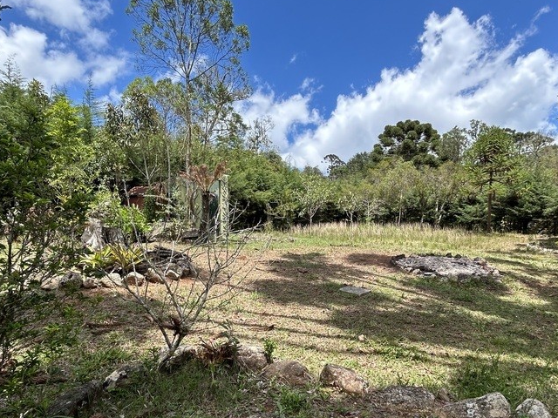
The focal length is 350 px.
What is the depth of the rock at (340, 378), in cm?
253.5
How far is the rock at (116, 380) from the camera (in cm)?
245.2
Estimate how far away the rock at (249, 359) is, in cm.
286.1
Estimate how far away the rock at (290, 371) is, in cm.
269.7
